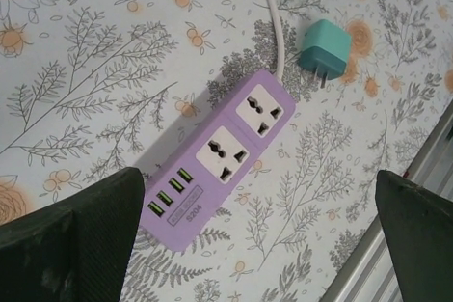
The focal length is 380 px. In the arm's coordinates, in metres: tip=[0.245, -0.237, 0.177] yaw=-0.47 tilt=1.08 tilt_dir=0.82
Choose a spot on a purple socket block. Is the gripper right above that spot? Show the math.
Purple socket block: pixel (182, 220)
Where the gripper would land: (172, 179)
Offset right in the picture ~ 0.009 m
Offset up in the picture ~ -0.029 m
Picture right, in the arm's axes = (cos(yaw), sin(yaw)) = (cos(-0.47), sin(-0.47)) = (0.892, -0.453)
Picture up, in the arm's axes = (-sin(yaw), cos(yaw)) = (0.453, 0.892)
Move = offset right * picture right + offset up * picture up = 0.009 * (0.892, -0.453) + (-0.029) * (0.453, 0.892) = (-0.005, -0.030) m
New position = tip + move = (0.245, -0.237) + (-0.005, -0.030) = (0.240, -0.267) m
Distance to move = sqrt((-0.005)**2 + (-0.030)**2) = 0.030 m
Lined up (within 0.02 m)? 0.030 >= 0.02, so no
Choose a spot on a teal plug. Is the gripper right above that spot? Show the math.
Teal plug: pixel (326, 50)
Where the gripper would land: (172, 179)
Offset right in the picture ~ 0.142 m
Offset up in the picture ~ 0.122 m
Picture right, in the arm's axes = (cos(yaw), sin(yaw)) = (cos(-0.47), sin(-0.47)) = (0.892, -0.453)
Picture up, in the arm's axes = (-sin(yaw), cos(yaw)) = (0.453, 0.892)
Move = offset right * picture right + offset up * picture up = 0.142 * (0.892, -0.453) + 0.122 * (0.453, 0.892) = (0.182, 0.044) m
New position = tip + move = (0.245, -0.237) + (0.182, 0.044) = (0.427, -0.193) m
Distance to move = sqrt(0.182**2 + 0.044**2) = 0.187 m
Lined up (within 0.02 m)? 0.187 >= 0.02, so no
